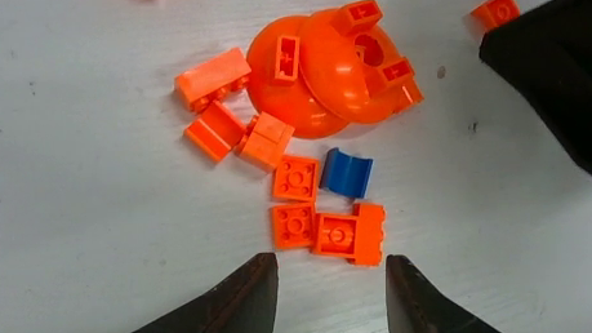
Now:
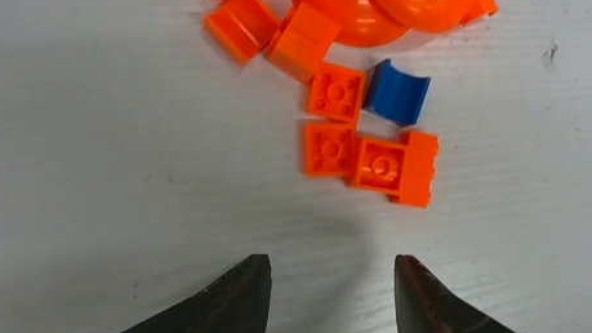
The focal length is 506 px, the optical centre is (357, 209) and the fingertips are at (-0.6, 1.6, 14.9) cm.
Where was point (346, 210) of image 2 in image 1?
[311, 274]
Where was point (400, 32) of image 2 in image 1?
[344, 125]
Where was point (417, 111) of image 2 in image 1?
[364, 186]
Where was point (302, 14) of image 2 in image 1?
[263, 121]
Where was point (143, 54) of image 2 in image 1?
[135, 161]
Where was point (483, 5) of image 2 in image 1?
[410, 98]
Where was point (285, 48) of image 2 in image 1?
[251, 148]
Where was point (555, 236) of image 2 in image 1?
[492, 278]
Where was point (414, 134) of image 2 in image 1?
[363, 206]
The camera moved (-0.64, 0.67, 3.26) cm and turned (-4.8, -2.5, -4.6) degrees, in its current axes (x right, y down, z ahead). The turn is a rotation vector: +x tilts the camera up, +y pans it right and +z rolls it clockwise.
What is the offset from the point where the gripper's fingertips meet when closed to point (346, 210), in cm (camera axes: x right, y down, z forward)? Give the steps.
Match in image 1: (311, 274)
Lens distortion: small
Without the rotation = (311, 274) rotated by (4.8, 2.5, 4.6) degrees = (330, 228)
Parallax in y = 228 - 210 = 18 px
Pixels from centre = 228 - 209 = 19 px
Depth = (focal length · move down - pixels from centre · move ahead) / parallax = (506 · 0.67 - 19 · 3.26) / 18 = (339.02 - 61.94) / 18 = 277.08 / 18 = 15.4 cm
Right of the camera = (x - centre x) · depth / focal length = (346 - 357) · 15.4 / 506 = -0.3 cm
Down from the camera = (y - centre y) · depth / focal length = (210 - 209) · 15.4 / 506 = 0.0 cm
From the fingertips = (right, down, depth) - fingertips = (-0.3, 0.0, 15.4) - (-0.6, 1.6, 14.9) = (0.3, -1.6, 0.5) cm
Would the fingertips close on that exact spot? no
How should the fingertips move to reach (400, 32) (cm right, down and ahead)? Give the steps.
Match in image 1: (344, 125)
Lens distortion: small
Without the rotation = (344, 125) rotated by (4.8, 2.5, 4.6) degrees = (375, 81)
Parallax in y = 81 - 32 = 49 px
Pixels from centre = 81 - 209 = -128 px
Depth = (focal length · move down - pixels from centre · move ahead) / parallax = (506 · 0.67 - (-128) · 3.26) / 49 = (339.02 - (-417.28)) / 49 = 756.3 / 49 = 15.4 cm
Right of the camera = (x - centre x) · depth / focal length = (400 - 357) · 15.4 / 506 = 1.3 cm
Down from the camera = (y - centre y) · depth / focal length = (32 - 209) · 15.4 / 506 = -5.4 cm
From the fingertips = (right, down, depth) - fingertips = (1.3, -5.4, 15.4) - (-0.6, 1.6, 14.9) = (1.9, -7.0, 0.5) cm
Would the fingertips close on that exact spot? no
